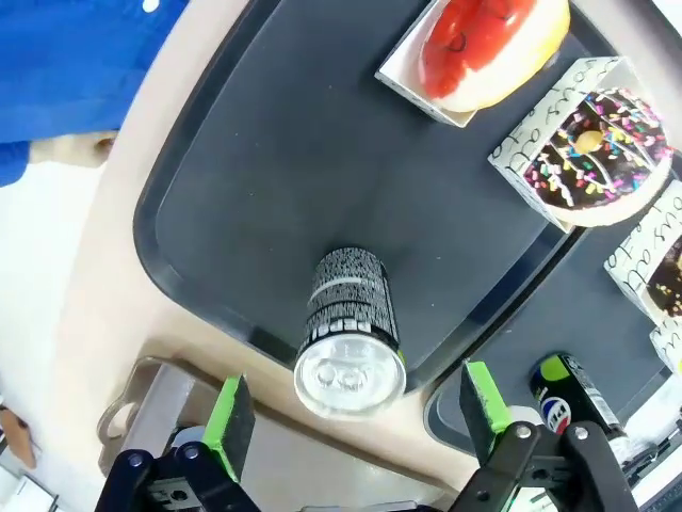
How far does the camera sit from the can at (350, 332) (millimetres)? 161 millimeters
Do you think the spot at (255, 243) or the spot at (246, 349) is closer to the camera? the spot at (255, 243)
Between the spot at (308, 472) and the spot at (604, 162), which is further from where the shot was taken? the spot at (308, 472)
